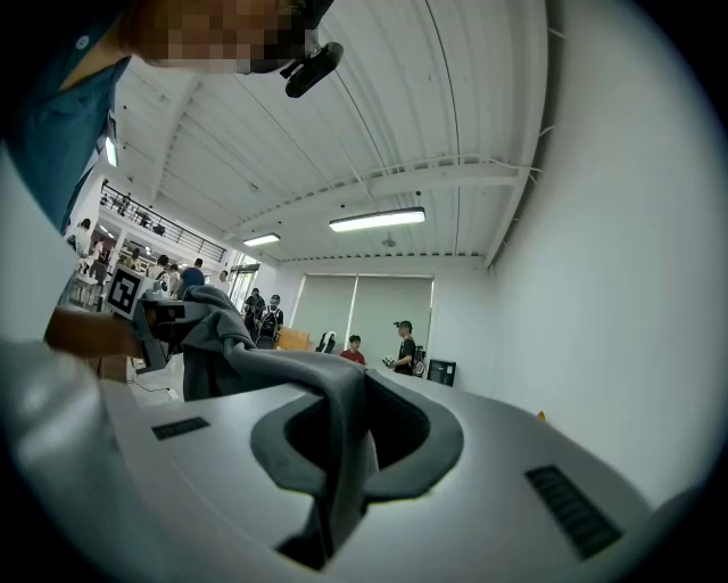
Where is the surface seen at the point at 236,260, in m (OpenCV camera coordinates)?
(-4.267, -0.888, 4.919)

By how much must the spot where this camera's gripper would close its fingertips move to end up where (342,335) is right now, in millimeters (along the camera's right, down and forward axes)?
(-468, 1018, 3601)

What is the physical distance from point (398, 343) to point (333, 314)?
5.349 feet

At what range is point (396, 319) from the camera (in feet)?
10.893

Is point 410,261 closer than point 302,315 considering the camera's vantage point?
Yes

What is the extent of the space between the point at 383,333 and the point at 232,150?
12.091 feet

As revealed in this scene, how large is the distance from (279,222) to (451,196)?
9.087ft

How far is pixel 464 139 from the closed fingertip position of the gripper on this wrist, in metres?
1.784

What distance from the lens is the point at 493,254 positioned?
2232 millimetres

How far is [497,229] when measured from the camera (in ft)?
6.156

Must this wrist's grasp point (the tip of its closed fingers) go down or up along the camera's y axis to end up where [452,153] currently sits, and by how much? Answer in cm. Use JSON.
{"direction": "up", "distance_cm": 124.2}

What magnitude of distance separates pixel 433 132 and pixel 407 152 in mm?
298

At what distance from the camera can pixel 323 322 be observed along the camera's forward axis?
3993 mm

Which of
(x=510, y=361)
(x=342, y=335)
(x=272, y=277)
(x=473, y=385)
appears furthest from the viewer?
(x=272, y=277)

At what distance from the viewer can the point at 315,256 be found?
4219 mm

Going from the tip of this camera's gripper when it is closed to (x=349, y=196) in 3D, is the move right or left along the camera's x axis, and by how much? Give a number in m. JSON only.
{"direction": "left", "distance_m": 0.158}

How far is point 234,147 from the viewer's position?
4.289ft

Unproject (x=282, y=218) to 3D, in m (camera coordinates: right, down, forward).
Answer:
(-1.269, -1.069, 2.423)

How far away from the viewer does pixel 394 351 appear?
3.152 meters

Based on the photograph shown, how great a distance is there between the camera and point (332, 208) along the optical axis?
2301mm

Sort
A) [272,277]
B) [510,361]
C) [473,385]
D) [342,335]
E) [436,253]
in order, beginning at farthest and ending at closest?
[272,277]
[342,335]
[436,253]
[473,385]
[510,361]

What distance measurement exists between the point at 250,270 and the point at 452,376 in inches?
222.81

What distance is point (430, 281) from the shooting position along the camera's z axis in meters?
3.224

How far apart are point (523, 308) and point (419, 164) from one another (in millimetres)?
1829

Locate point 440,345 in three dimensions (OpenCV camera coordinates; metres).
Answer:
(1.317, 1.013, 2.743)

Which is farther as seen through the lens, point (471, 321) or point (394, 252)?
point (394, 252)

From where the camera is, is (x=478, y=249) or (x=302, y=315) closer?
(x=478, y=249)
